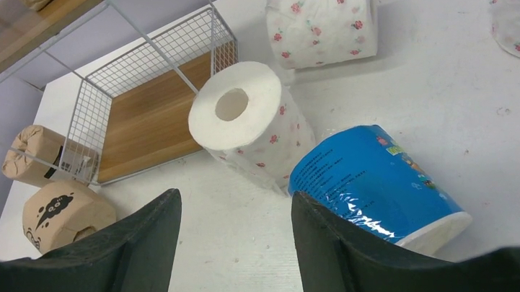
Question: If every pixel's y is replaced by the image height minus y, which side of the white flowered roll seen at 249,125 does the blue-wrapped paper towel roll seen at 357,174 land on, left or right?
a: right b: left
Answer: a: right

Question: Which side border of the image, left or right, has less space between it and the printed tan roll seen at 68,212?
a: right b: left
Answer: b: left

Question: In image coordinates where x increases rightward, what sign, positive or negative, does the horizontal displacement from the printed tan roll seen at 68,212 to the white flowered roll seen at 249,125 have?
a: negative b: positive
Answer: b: positive

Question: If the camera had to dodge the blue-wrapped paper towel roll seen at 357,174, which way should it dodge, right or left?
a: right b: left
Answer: b: left

